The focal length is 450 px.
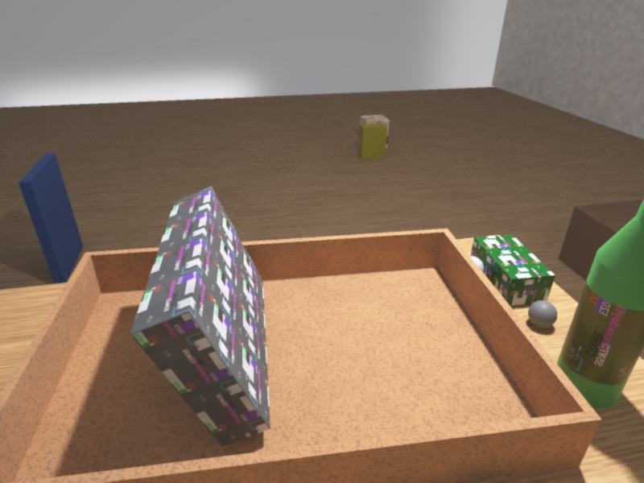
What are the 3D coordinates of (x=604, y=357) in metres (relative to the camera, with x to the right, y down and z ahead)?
(0.321, 0.131, 0.510)

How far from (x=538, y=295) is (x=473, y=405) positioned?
0.261 metres

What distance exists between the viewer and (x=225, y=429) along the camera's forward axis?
1.579ft

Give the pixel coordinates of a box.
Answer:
(513, 270)

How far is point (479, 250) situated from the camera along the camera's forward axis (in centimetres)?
78.7

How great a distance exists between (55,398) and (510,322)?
1.894 feet

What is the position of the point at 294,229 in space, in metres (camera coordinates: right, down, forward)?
(-0.140, -0.063, 2.258)

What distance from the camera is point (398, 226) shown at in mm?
2286

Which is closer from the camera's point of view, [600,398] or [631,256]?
[631,256]

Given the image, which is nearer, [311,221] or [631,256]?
[631,256]

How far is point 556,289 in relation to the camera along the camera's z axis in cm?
75.8

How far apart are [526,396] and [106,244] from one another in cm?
201.9

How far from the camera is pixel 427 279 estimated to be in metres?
0.776

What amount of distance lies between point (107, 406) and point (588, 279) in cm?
58.5

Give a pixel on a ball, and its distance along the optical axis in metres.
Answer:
(542,314), 0.652 metres

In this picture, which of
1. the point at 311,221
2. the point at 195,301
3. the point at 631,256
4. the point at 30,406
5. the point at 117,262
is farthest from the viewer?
the point at 311,221

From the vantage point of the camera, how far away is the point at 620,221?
1764mm

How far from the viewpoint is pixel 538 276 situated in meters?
0.697

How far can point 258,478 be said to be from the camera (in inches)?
16.22
